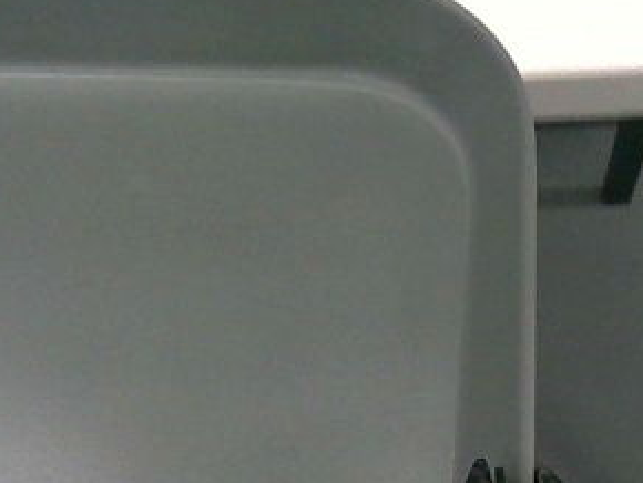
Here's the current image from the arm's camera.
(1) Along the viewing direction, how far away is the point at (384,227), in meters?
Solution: The point at (384,227) sits about 0.135 meters away.
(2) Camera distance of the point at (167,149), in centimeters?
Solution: Close to 15.0 centimeters.
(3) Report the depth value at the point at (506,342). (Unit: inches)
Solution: Roughly 4.2 inches.
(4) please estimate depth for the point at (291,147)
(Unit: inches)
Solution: 5.8 inches, roughly.
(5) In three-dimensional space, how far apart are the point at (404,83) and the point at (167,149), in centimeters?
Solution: It comes to 4.2 centimeters.
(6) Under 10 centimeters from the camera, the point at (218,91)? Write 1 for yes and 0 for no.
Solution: 0
